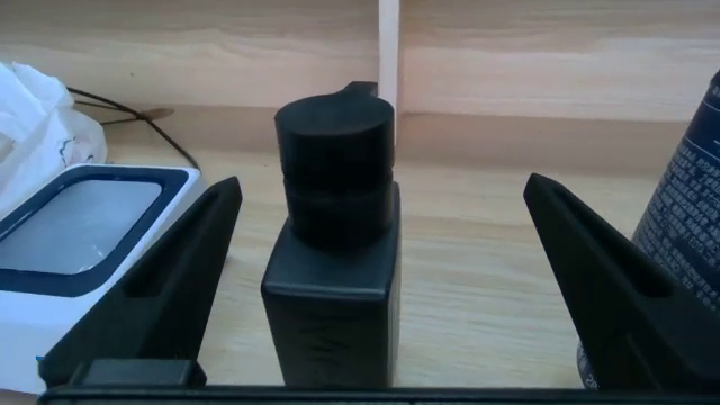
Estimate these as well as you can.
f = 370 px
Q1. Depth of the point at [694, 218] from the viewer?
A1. ~10.5cm

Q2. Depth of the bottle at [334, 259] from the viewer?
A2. ~9.6cm

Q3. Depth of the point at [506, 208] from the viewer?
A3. ~29.1cm

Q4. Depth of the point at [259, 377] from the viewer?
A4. ~18.7cm

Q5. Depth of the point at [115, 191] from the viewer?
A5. ~20.9cm

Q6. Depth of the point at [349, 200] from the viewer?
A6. ~8.8cm

